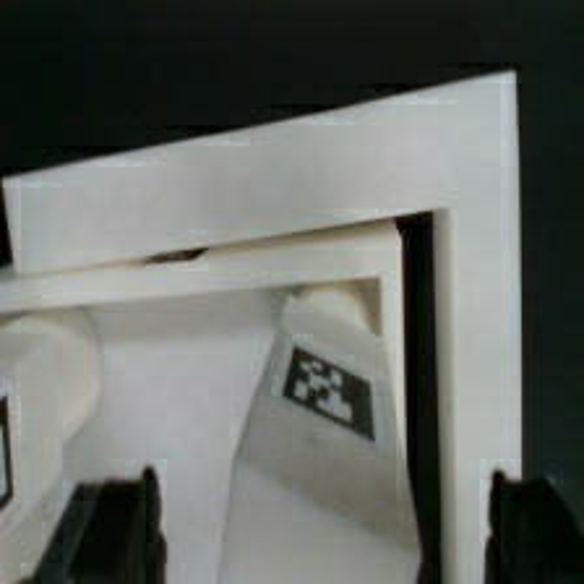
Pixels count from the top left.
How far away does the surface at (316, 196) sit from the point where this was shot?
Its depth is about 13.5 centimetres.
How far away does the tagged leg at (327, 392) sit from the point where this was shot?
Its depth is about 9.7 centimetres.
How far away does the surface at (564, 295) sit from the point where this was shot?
Its depth is about 15.3 centimetres.
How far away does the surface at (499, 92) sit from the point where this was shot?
Its depth is about 12.4 centimetres.
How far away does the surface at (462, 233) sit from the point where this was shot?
Its depth is about 13.0 centimetres.
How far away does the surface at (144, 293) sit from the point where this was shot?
Its depth is about 14.8 centimetres.
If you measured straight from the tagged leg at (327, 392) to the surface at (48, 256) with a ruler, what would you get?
Roughly 11.6 centimetres.
